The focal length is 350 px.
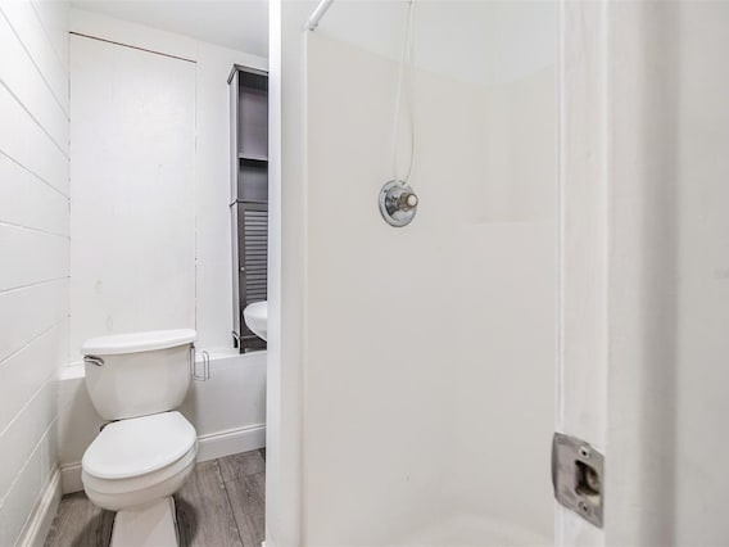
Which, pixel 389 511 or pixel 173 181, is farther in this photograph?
pixel 173 181

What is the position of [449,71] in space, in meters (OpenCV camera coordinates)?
(0.34, -0.81, 1.43)

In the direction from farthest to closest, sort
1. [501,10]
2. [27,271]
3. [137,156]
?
[137,156] > [501,10] > [27,271]

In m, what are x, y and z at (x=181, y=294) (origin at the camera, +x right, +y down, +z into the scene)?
(-1.09, 0.13, 2.06)

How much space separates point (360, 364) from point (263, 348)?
109 centimetres

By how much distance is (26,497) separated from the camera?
125cm

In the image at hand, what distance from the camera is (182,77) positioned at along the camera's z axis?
2047mm

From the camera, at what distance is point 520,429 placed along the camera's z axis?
1.39 m

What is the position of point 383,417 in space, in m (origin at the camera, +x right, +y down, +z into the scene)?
(0.07, 0.53, 1.30)

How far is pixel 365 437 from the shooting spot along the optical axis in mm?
1258

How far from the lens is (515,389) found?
1403 millimetres

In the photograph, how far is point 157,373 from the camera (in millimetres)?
1639

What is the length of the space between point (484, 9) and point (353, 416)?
1727 millimetres

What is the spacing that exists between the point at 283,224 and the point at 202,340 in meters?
1.34

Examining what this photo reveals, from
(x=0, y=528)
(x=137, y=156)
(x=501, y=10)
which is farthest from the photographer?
(x=137, y=156)

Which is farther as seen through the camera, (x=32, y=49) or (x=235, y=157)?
(x=235, y=157)

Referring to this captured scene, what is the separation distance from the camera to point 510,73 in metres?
1.46

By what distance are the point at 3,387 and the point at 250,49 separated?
6.98 ft

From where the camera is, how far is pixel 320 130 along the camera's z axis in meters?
1.14

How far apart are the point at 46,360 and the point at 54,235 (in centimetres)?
56

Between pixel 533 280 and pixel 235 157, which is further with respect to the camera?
pixel 235 157

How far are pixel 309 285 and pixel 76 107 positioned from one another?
69.1 inches

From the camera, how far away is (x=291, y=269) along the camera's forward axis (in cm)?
115
